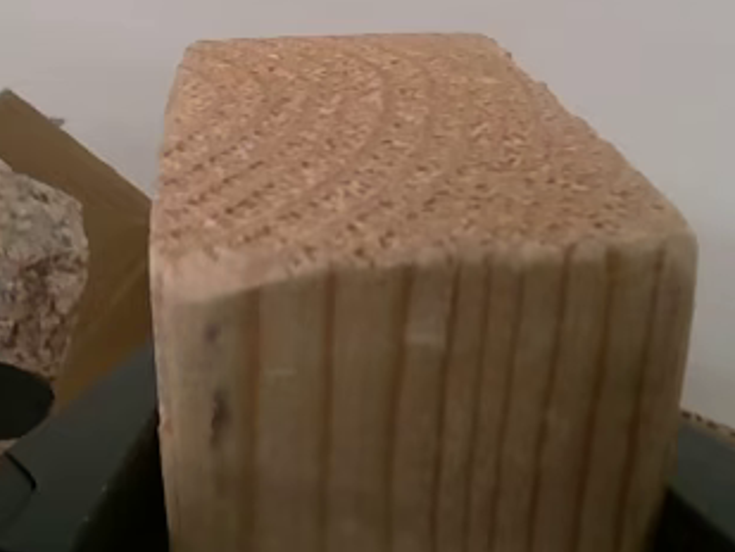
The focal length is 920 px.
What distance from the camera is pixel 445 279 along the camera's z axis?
0.208 feet

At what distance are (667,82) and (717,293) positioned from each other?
0.123 meters

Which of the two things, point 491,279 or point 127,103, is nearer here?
point 491,279

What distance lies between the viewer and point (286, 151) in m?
0.080

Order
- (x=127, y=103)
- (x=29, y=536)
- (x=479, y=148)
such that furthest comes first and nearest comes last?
(x=127, y=103)
(x=479, y=148)
(x=29, y=536)

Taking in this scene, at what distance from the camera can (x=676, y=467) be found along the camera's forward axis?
76mm

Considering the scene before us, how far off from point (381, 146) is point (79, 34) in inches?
21.81

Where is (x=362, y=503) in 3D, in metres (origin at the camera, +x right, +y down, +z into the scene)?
(0.000, 0.017, 0.070)

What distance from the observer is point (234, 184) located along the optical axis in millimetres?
73

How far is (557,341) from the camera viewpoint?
66 mm

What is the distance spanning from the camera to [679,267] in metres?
0.066

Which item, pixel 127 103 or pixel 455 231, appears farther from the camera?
pixel 127 103

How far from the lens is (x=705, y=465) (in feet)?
0.252

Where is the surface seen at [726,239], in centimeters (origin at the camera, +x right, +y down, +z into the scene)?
(15.0, -1.6, 39.9)

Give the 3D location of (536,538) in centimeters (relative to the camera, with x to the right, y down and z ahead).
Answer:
(1.3, 2.0, 7.3)

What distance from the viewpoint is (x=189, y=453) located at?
0.068 meters

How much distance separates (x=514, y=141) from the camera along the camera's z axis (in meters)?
0.083

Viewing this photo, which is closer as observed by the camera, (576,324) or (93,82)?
(576,324)

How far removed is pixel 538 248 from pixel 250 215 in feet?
0.069

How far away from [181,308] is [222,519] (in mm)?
18

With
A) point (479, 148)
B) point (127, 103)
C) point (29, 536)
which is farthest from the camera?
point (127, 103)

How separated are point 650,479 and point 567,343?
14mm

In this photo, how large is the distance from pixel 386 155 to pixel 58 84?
0.526 m
